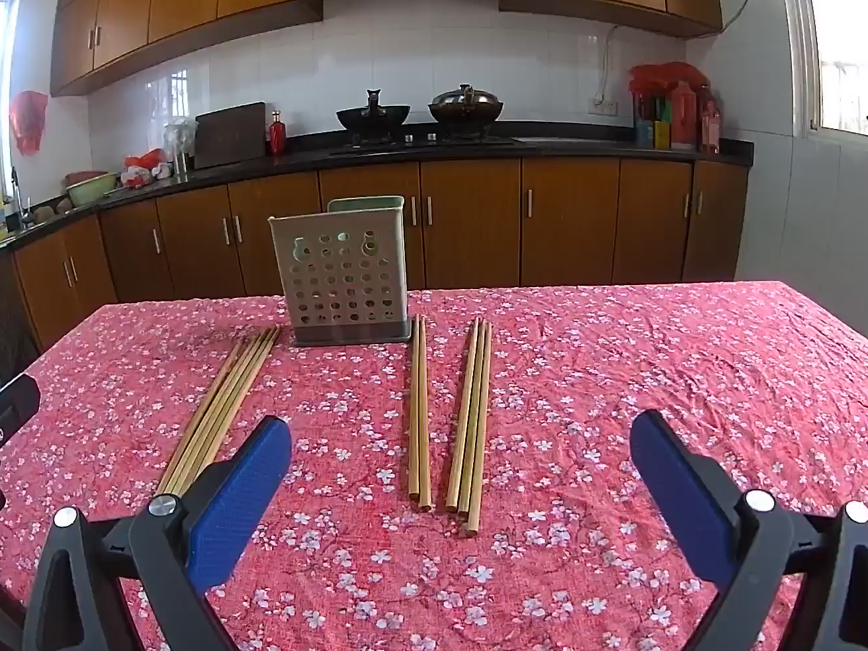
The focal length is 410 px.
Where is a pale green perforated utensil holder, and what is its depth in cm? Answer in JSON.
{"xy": [344, 290], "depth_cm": 40.4}
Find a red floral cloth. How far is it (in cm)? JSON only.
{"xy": [661, 372], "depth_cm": 36.5}
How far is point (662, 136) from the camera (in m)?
1.787
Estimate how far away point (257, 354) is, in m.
0.400
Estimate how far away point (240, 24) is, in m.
1.385
